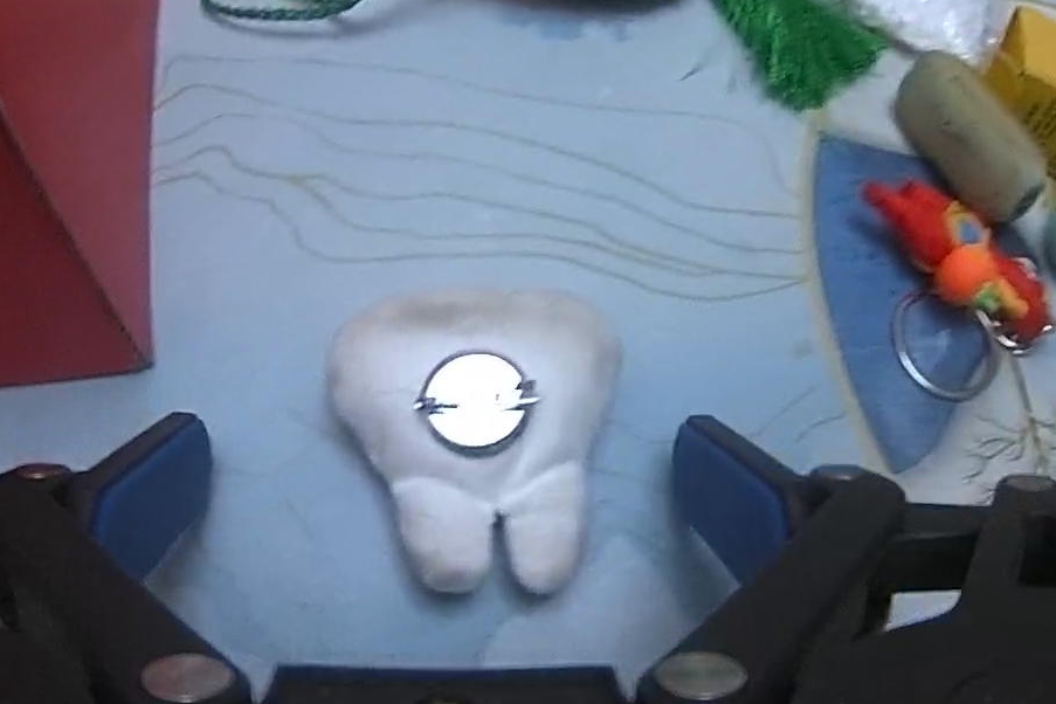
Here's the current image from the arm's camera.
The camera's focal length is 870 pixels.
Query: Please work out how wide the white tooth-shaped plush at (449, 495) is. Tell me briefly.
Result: Maybe 41 mm.
